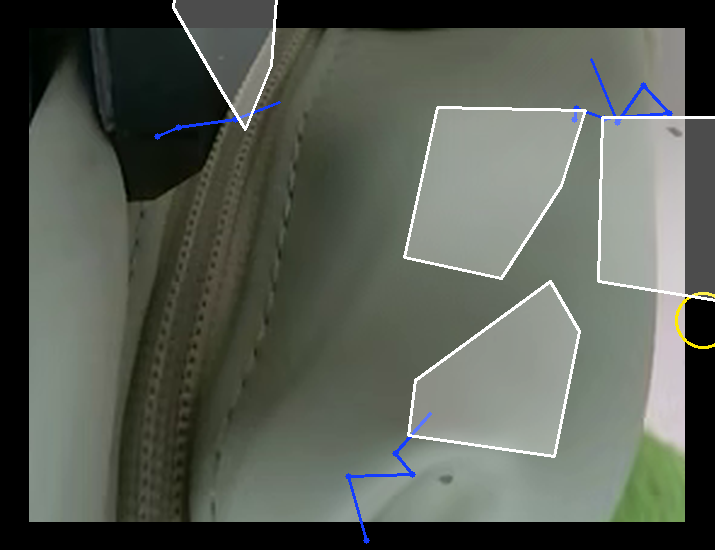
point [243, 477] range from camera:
0.087 m
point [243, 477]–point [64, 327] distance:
0.025 m
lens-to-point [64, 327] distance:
0.071 m
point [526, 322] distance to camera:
0.095 m
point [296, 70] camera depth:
0.112 m
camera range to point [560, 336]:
0.095 m
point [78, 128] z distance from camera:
0.071 m
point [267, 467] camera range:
0.087 m
